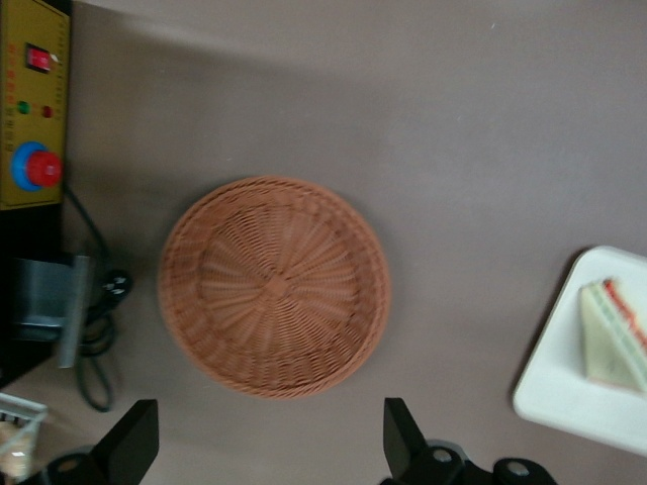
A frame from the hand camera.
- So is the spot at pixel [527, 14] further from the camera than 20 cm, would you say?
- Yes.
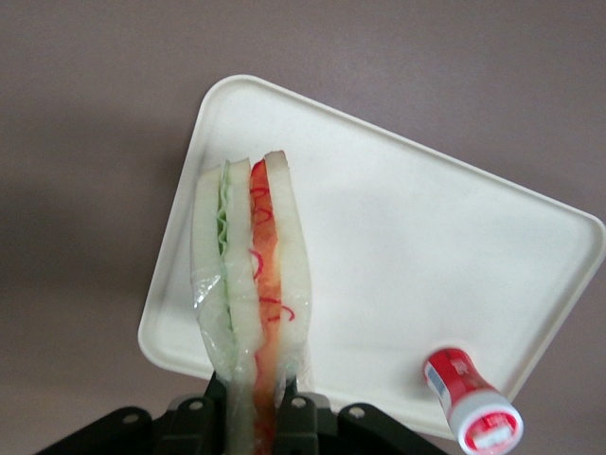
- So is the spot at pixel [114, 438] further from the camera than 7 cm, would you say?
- Yes.
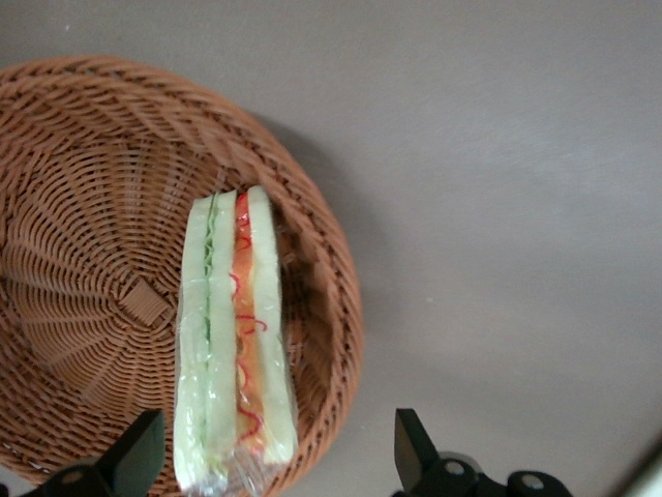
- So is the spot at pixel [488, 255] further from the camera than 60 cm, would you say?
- No.
